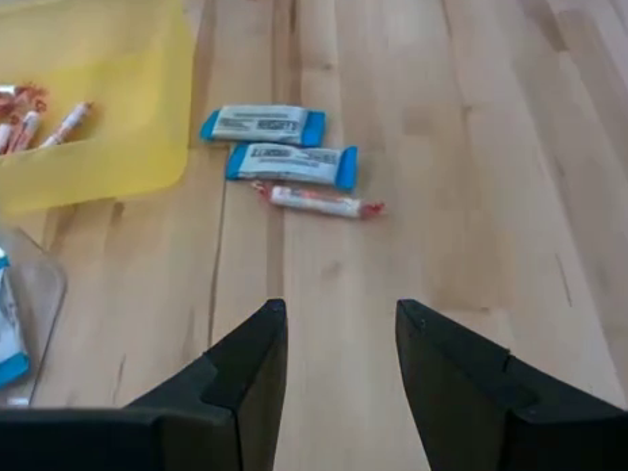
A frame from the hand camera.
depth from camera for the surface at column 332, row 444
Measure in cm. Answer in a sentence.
Relative to the camera, the surface at column 332, row 444 sits at a depth of 22.8 centimeters.
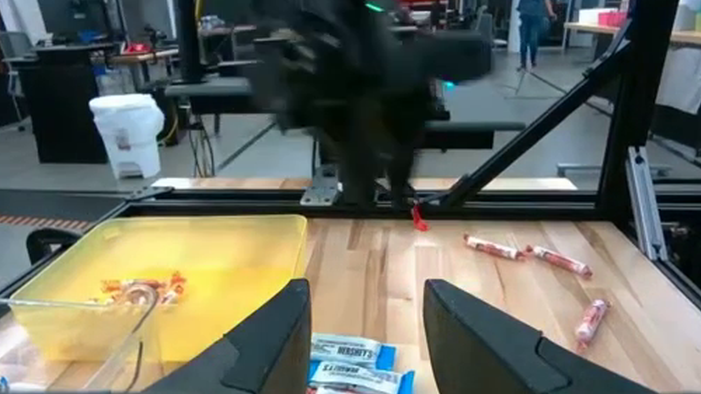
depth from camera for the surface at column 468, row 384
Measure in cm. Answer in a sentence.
Relative to the camera, the surface at column 468, row 384 sits at a depth of 8.0 centimeters.
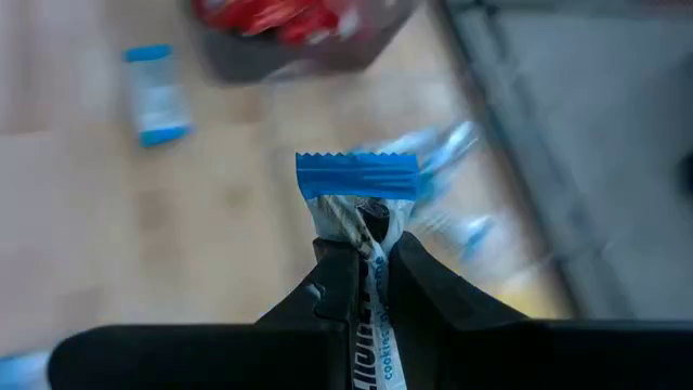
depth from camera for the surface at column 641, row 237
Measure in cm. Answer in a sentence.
Relative to the camera, the surface at column 641, row 237 sits at a depth of 152.8 centimeters.
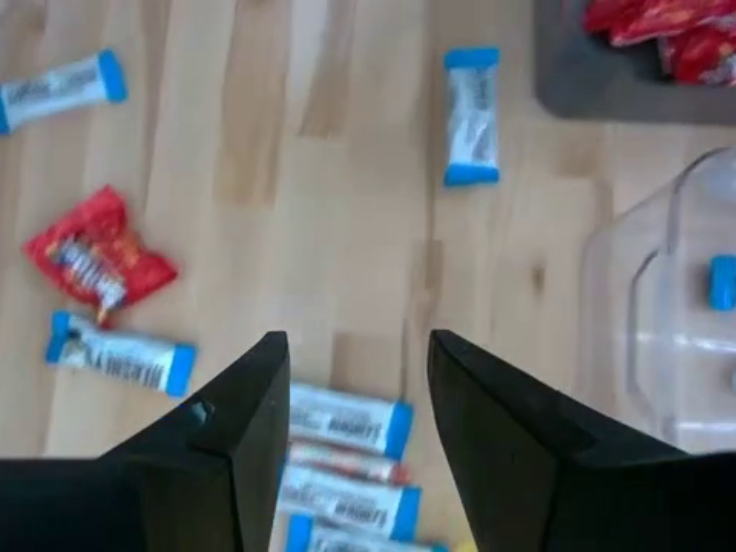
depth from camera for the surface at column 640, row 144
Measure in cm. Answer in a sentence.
Relative to the camera, the surface at column 640, row 144 sits at a depth of 34.3 centimeters.
